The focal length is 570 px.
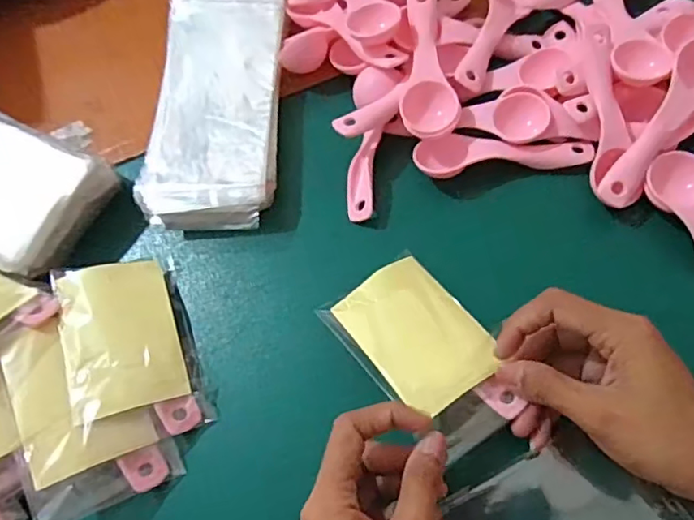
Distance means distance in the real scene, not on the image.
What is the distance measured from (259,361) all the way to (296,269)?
2.45 inches

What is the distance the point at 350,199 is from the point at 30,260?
0.195 m

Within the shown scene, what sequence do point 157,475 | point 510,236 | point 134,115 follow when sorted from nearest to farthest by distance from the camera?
point 157,475
point 510,236
point 134,115

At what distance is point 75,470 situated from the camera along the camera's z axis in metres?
0.311

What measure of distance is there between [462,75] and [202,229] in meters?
0.195

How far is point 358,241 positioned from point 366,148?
0.062 m

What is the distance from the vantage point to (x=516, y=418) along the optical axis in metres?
0.271

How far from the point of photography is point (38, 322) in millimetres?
347

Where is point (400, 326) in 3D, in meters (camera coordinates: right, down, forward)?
(0.035, 0.042, 0.348)

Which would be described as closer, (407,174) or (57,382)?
(57,382)

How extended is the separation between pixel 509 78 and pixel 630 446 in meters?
0.248

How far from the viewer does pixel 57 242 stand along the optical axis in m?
0.372

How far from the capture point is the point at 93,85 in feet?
1.491

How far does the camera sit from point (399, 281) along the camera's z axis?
0.343 m

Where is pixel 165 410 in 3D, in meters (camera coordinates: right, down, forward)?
(-0.100, 0.086, 0.330)

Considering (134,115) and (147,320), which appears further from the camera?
(134,115)

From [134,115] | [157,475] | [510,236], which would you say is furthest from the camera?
[134,115]

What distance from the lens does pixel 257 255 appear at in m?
0.375

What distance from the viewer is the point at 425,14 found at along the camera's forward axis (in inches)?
15.11

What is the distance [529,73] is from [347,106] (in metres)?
0.127

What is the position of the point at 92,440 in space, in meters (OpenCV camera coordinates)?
(-0.132, 0.097, 0.316)

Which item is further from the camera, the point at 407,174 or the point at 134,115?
the point at 134,115

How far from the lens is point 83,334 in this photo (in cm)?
34.5
